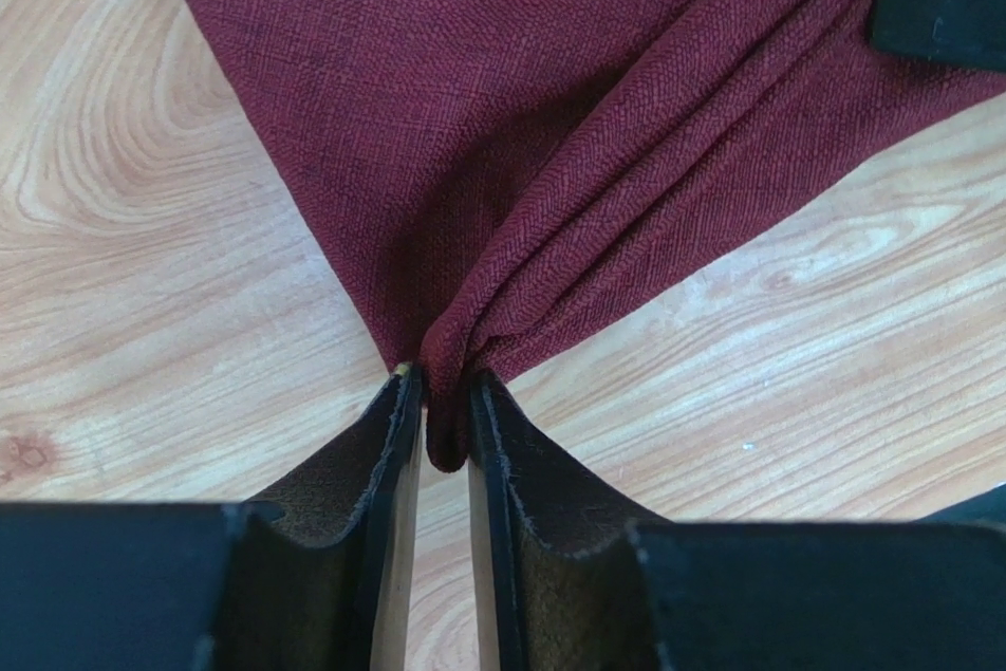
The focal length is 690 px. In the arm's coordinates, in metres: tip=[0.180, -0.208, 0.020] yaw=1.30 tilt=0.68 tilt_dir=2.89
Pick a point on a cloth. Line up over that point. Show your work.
Cloth: at (559, 91)
Spot straight below the gripper: (445, 384)
Error right in the picture ≈ 0.024 m
Error up in the picture ≈ 0.063 m
Picture right, in the arm's axes = (cos(yaw), sin(yaw)) = (cos(1.30), sin(1.30)) = (0.267, 0.964)
Picture up, in the arm's axes = (-sin(yaw), cos(yaw)) = (-0.964, 0.267)
Move = error right × picture right + error up × picture up = 0.024 × (0.267, 0.964) + 0.063 × (-0.964, 0.267) = (-0.054, 0.040) m
New position = tip + move = (0.180, -0.208) + (-0.054, 0.040) = (0.126, -0.168) m
Length of the move = √((-0.054)² + 0.040²) = 0.067 m
Lined up to begin with (within 0.02 m)? 0.067 ≥ 0.02, so no
